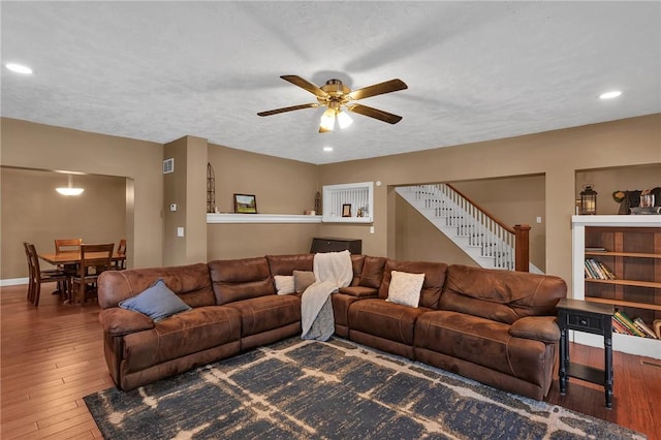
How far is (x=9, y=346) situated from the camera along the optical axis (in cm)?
363

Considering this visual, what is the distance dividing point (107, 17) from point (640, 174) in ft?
22.1

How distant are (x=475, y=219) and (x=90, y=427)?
674 centimetres

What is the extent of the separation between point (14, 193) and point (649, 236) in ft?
35.3

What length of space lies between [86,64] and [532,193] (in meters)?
7.53

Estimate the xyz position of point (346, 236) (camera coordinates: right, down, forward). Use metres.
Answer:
(0.31, 0.31, 6.45)

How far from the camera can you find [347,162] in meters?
6.44

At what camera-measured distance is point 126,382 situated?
2.71 m

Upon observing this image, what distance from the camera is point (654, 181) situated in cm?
489

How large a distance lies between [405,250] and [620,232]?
14.6ft

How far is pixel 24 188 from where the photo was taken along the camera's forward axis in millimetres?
6988

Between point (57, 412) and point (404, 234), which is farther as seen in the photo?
point (404, 234)

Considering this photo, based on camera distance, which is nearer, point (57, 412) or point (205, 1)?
point (205, 1)

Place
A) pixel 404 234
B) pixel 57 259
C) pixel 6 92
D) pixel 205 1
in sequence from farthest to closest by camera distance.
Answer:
pixel 404 234, pixel 57 259, pixel 6 92, pixel 205 1

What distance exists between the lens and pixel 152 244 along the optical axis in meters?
4.98

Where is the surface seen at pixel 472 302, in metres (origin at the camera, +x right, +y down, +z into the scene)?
(1.52, 0.88, 3.51)

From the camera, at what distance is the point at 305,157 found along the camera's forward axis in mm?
6125

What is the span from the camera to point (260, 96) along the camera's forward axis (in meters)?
3.09

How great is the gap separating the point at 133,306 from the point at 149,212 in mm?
2243

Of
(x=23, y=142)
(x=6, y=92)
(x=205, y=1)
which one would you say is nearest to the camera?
(x=205, y=1)

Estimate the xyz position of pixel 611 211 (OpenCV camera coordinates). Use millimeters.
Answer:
(4344, -136, 5062)

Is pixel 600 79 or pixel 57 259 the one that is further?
pixel 57 259

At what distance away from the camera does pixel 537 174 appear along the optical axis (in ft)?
14.1
